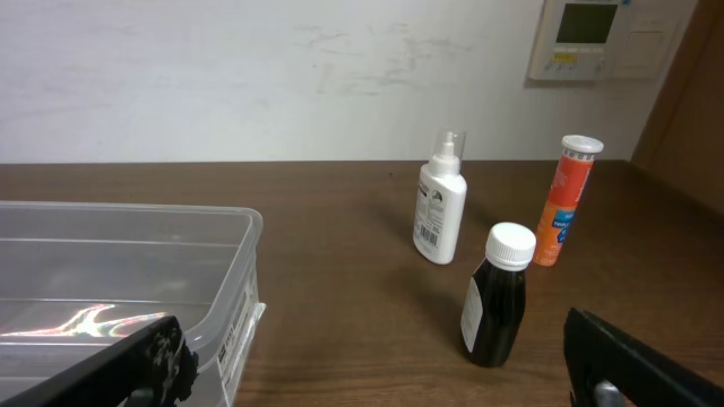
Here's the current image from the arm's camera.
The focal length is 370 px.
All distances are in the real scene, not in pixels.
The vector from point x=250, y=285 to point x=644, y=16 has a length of 69.1 centimeters.
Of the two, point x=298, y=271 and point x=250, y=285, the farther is point x=298, y=271.
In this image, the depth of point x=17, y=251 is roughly 29.8 centimeters.
